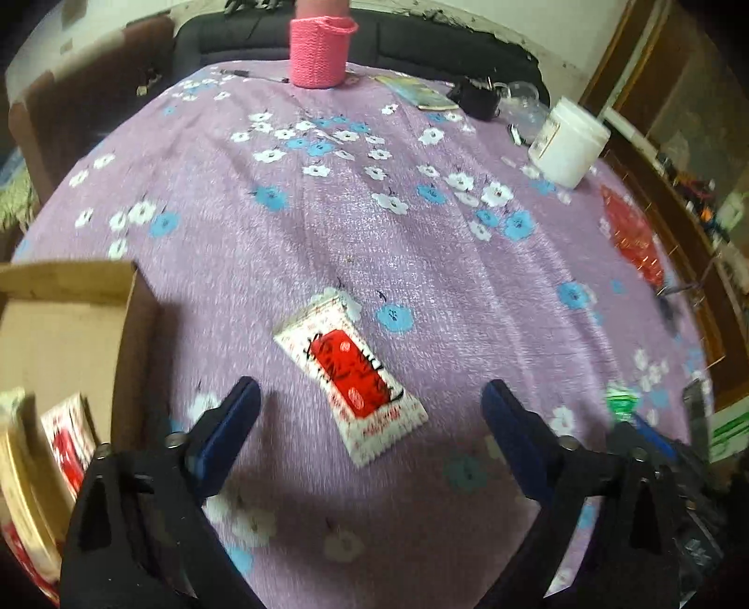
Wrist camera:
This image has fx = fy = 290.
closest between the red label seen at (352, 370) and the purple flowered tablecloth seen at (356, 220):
The red label
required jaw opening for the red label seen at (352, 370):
2.0cm
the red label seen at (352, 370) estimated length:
4.4cm
